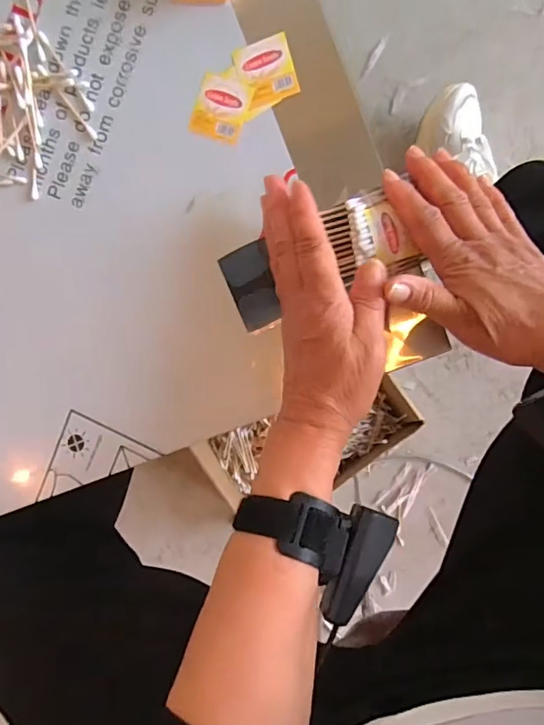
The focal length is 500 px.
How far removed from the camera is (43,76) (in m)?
0.377

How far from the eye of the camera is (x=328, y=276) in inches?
11.72

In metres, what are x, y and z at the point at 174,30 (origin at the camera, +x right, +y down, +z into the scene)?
(-0.071, -0.241, 0.362)

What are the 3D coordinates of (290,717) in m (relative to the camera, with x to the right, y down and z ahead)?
(0.009, 0.178, 0.251)

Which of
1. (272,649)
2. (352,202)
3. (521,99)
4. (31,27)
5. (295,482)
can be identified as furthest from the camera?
(521,99)

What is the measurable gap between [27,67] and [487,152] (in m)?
0.556

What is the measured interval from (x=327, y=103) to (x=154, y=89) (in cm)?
12.9

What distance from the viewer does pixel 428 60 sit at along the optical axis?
2.749ft

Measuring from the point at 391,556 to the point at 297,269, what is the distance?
25.64 inches

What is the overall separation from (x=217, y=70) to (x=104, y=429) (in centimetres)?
28.2

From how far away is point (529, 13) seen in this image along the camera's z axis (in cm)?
74.5

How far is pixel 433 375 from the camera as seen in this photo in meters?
0.788

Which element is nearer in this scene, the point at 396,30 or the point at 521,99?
the point at 521,99

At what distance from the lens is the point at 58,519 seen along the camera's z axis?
0.506 metres

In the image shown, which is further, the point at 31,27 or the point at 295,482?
the point at 31,27

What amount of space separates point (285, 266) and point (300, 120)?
11.7cm

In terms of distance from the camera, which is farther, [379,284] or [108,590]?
[108,590]

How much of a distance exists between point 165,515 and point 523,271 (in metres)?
0.720

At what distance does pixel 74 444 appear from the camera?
0.396 metres

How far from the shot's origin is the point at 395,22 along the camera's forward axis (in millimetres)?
832

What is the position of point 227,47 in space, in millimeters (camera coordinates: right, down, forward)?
(-32, -226, 357)

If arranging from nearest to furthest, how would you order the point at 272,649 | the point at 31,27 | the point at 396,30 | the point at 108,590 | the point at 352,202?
the point at 272,649
the point at 352,202
the point at 31,27
the point at 108,590
the point at 396,30

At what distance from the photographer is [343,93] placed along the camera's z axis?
351mm
